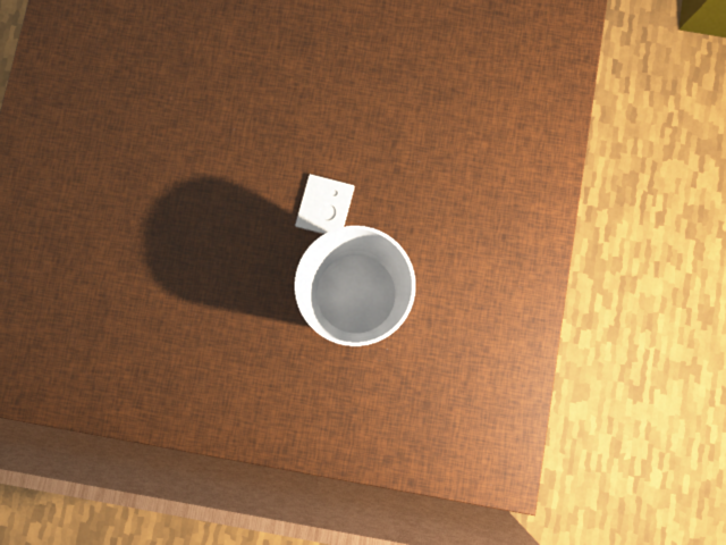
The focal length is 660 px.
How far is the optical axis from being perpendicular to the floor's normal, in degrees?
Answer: 83°.
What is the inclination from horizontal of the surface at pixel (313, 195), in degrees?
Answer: 0°.
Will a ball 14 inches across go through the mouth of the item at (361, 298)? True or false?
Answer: False.
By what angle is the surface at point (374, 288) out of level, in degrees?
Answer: 0°.
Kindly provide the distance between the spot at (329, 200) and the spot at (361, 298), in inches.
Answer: 7 inches.
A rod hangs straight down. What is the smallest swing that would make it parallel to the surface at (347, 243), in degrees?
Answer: 8°.
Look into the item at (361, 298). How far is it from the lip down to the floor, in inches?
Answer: 6 inches.
